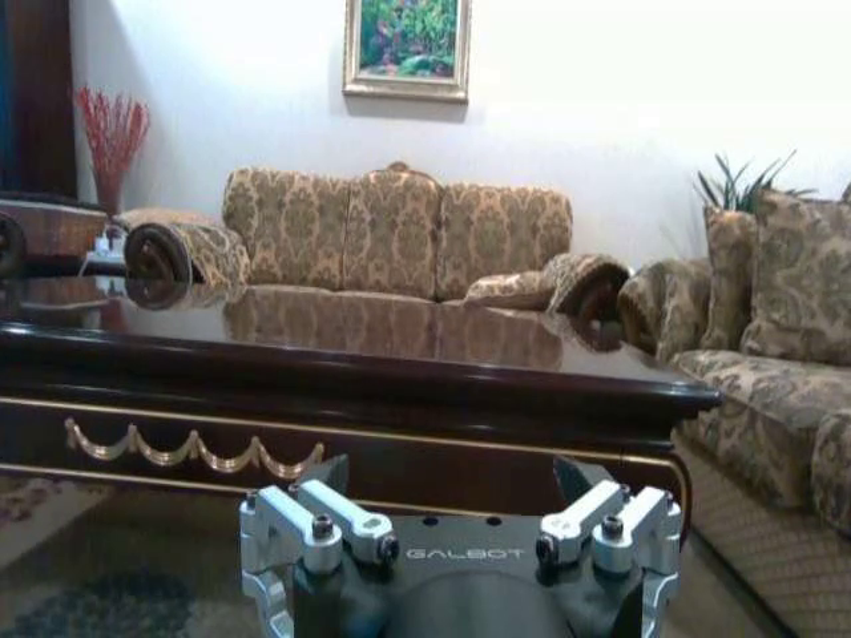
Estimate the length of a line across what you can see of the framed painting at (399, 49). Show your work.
Actual size ≈ 76.3 cm
Edges: (345, 48), (468, 51)
Size in pixels = sqrt((468 - 345)^2 + (51 - 48)^2) = 123 px
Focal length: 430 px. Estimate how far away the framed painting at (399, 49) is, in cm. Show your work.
Distance from the camera = focal length * actual size / size in pixels = 430 * 76.3 / 123 = 266.7 cm
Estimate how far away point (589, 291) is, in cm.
183.2
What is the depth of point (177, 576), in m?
1.073
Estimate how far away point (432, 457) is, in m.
0.754
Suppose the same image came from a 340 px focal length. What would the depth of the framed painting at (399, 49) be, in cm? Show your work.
Distance from the camera = focal length * actual size / size in pixels = 340 * 76.3 / 123 = 210.9 cm
